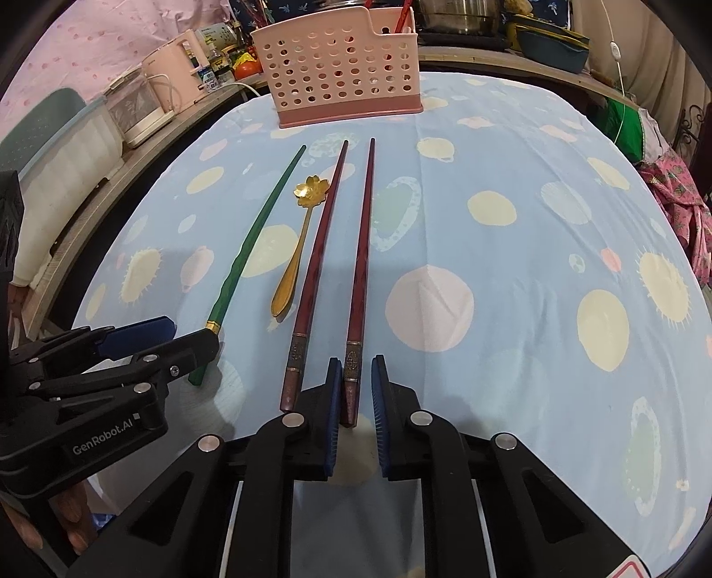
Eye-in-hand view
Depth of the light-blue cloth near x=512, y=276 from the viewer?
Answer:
about 13.6cm
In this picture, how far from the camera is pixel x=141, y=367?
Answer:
about 8.2cm
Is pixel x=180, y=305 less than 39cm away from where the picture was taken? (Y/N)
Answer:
Y
